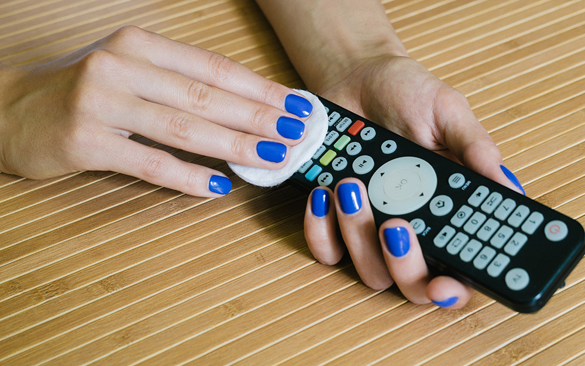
What would you say the width of the ok button at pixel (402, 184) is (centimeters)?
Answer:
1.9
What gripper opening do I need for the round navigation ring at pixel (402, 185) (centimeters)?
Answer:
3.4
What's the span of the round cleaning pad at pixel (294, 151) along its longest direction (centimeters)?
Answer:
5.2
